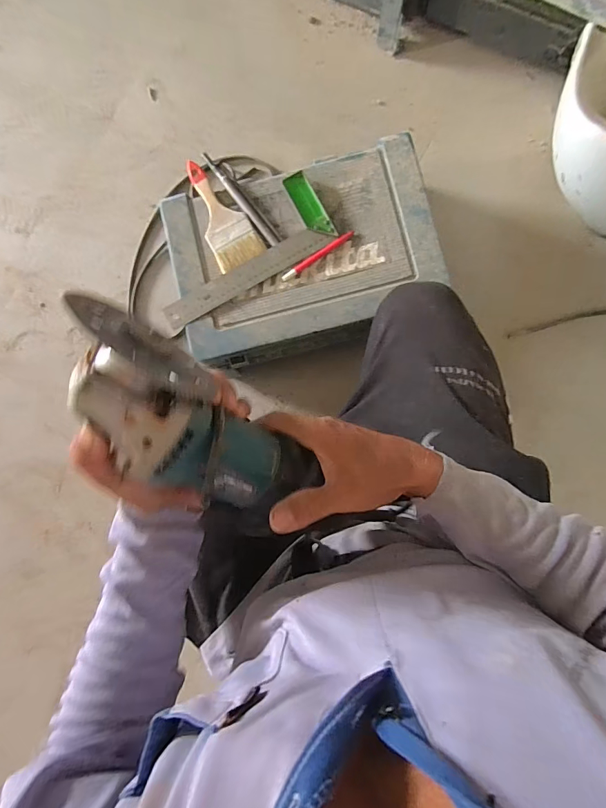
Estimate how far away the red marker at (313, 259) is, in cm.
62.3
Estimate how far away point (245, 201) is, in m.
0.628
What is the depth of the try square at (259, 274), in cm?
62.9
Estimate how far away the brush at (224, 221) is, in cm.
63.4
